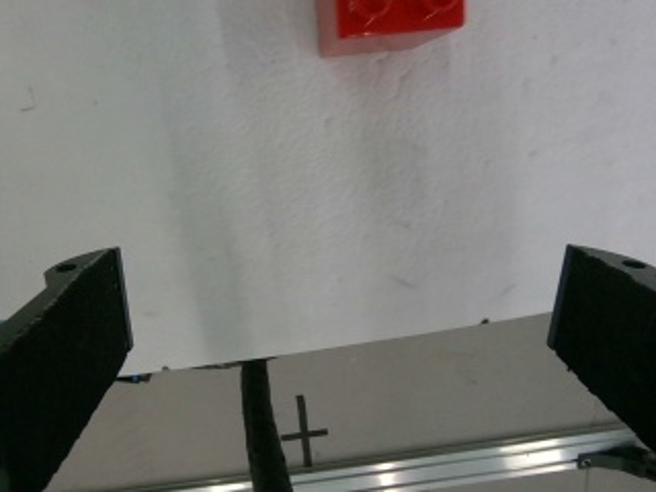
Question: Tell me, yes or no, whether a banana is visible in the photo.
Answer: No, there's no banana.

Question: Ranking the brick at pixel (390,23) and pixel (17,103) by distance from the camera, which comes out farther? Reply in plain English.
Answer: Between the brick at pixel (390,23) and pixel (17,103), the one lying at greater depth is pixel (17,103).

Question: From where this photo was taken, how far away is pixel (361,310)? Reply in plain English.
Answer: From the lens, pixel (361,310) is about 0.174 m away.

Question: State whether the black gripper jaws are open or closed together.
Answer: The black gripper jaws are open, with a wide gap between them.

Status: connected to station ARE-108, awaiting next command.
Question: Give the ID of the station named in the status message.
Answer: The station ID is ARE-108.

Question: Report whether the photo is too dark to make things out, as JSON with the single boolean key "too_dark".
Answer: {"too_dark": false}

Question: How much is the distance from the brick at pixel (390,23) to pixel (482,177)? Reply in plain English.
Answer: Going straight from the brick at pixel (390,23) to pixel (482,177) covers 0.076 m.

